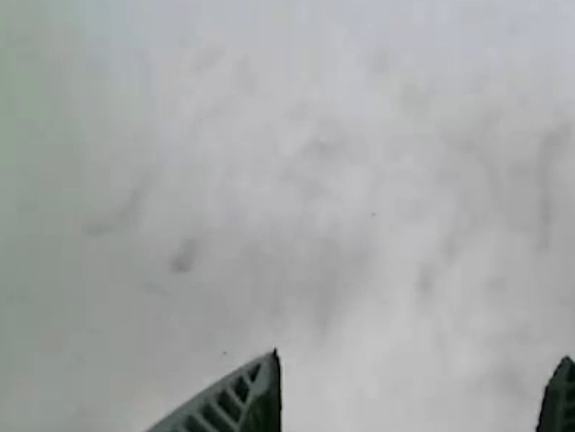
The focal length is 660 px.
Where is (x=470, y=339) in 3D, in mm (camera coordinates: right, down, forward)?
(46, 31, 163)

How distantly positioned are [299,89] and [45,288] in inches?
3.29

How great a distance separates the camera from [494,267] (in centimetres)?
16.6

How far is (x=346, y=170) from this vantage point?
0.173 m

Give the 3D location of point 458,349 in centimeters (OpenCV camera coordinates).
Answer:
(4.3, 3.3, 16.3)

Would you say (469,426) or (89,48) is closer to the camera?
(469,426)

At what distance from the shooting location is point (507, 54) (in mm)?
177

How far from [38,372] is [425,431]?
97mm

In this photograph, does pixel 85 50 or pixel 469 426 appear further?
pixel 85 50

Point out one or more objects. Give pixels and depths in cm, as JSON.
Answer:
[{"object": "desk", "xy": [292, 127], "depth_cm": 17.6}]

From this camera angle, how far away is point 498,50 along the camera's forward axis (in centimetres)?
17.7

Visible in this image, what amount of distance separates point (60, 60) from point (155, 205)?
48 mm

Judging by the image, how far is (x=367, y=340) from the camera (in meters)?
0.164

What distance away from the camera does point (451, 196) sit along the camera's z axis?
0.558ft

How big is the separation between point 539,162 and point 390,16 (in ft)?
0.181

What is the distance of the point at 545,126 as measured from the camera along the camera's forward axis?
17.2cm

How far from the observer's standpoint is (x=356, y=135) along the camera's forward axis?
0.175 meters
